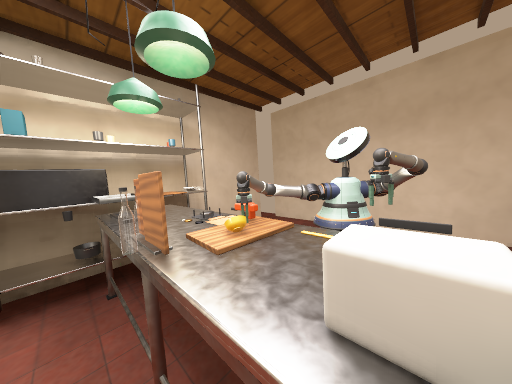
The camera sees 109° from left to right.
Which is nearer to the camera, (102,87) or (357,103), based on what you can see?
(102,87)

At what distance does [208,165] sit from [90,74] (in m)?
2.080

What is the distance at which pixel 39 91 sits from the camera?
2063 millimetres

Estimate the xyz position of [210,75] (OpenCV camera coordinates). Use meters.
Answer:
(-0.726, -1.859, 2.946)

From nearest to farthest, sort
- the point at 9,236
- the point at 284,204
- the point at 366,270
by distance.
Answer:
the point at 366,270 < the point at 9,236 < the point at 284,204

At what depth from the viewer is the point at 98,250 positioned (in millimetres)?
2141

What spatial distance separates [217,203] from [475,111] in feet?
14.734

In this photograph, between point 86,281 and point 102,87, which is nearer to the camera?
point 102,87

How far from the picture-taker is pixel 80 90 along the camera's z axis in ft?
6.868

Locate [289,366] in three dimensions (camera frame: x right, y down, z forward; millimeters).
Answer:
(55, 287, 303)

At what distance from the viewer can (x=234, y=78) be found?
3301 mm

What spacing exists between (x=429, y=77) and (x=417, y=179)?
1672 mm

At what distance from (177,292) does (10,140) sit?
93.08 inches

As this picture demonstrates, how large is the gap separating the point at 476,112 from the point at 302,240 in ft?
12.550

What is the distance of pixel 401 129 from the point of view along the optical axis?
3.338 meters

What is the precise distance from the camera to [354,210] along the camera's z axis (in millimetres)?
1170

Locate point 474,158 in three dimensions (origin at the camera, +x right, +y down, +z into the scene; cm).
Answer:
(329.5, -50.5, 278.5)

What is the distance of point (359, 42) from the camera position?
8.403 ft

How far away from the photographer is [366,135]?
1.116 meters

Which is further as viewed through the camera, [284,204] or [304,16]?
[284,204]

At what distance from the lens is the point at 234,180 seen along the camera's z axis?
4.287 meters

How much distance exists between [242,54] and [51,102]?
2465mm

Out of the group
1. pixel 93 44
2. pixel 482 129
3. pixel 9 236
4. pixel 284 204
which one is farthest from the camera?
pixel 284 204
